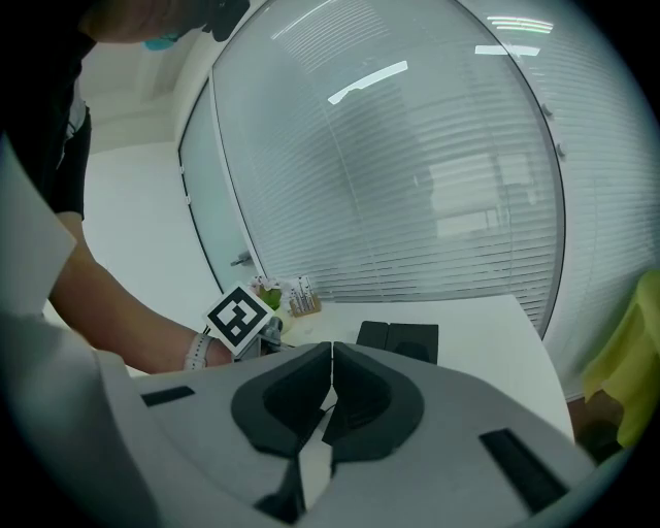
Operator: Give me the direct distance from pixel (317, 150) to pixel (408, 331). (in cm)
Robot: 51.2
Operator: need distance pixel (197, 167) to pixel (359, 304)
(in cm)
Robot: 144.5
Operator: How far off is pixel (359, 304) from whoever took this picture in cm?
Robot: 49.3
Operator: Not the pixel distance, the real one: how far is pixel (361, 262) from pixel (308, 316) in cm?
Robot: 26.0
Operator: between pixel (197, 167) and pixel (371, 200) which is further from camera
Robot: pixel (197, 167)
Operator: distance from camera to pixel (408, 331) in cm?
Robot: 20.5
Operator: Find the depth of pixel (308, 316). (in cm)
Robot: 52.8
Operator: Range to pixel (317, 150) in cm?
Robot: 41.1
